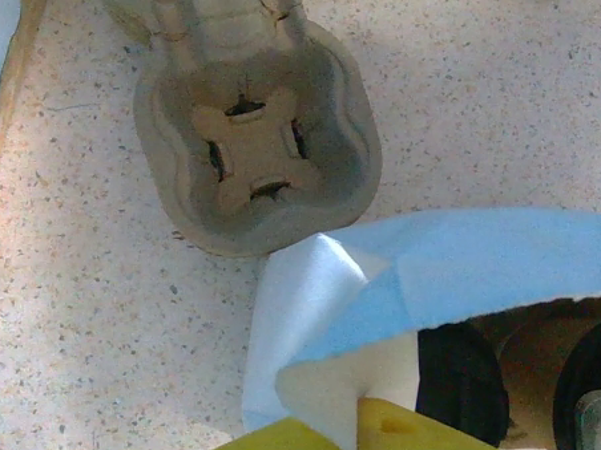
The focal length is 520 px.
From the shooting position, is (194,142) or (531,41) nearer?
(194,142)

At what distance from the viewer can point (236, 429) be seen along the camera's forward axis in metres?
0.305

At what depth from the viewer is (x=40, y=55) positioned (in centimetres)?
30.4

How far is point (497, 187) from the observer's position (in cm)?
34.1

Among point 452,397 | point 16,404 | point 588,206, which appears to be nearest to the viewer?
point 452,397

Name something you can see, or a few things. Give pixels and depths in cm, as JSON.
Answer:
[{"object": "empty pulp cup carrier", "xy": [257, 146], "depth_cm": 28.0}]

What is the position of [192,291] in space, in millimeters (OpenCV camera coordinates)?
(-62, 39, 307)

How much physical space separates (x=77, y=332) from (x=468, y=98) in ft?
0.922

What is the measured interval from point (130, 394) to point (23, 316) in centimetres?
7.2

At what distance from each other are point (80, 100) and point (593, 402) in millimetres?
293

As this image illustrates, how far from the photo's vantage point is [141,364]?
0.300m

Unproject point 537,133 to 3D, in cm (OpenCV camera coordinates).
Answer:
(16.6, -6.4, 34.8)

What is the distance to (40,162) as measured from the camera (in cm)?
30.0

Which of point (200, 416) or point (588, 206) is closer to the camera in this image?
point (200, 416)

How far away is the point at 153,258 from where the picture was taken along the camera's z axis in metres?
0.305

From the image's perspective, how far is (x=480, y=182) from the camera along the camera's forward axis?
0.339m

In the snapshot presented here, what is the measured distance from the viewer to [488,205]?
339 millimetres

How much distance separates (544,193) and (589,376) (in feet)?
0.579
